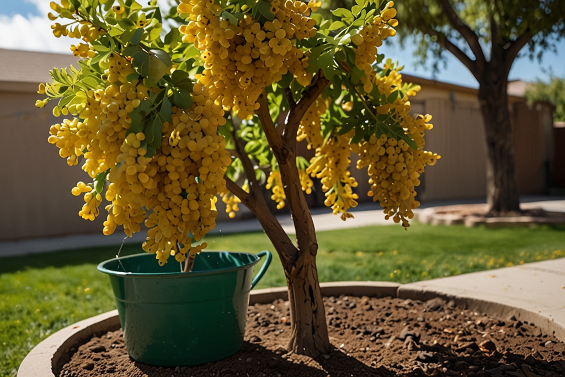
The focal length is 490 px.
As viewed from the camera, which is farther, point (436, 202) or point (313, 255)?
point (436, 202)

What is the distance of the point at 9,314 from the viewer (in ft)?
11.7

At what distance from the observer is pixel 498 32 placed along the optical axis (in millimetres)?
7688

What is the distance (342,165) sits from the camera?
2.33m

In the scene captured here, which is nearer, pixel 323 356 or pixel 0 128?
pixel 323 356

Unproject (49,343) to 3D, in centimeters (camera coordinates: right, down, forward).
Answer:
(-105, 69, 222)

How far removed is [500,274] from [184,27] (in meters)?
3.04

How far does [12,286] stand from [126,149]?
3.79m

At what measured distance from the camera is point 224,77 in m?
1.56

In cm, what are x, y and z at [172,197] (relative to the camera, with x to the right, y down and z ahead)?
(-31, 2, 138)

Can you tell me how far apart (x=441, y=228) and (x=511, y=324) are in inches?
207

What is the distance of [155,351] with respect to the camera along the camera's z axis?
204 cm

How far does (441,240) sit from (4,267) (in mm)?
5251

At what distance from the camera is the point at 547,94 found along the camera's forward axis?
54.3 feet

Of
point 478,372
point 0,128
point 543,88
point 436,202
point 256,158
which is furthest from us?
point 543,88

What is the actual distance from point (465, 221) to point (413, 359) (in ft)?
20.1

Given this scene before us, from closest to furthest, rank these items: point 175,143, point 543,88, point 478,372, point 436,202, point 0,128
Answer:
point 175,143 < point 478,372 < point 0,128 < point 436,202 < point 543,88

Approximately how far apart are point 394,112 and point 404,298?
142 centimetres

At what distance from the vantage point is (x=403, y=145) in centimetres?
189

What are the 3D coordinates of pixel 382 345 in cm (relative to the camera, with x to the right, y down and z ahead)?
(46, 73, 230)

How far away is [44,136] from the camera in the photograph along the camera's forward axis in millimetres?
8391

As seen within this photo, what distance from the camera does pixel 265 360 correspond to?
210 cm
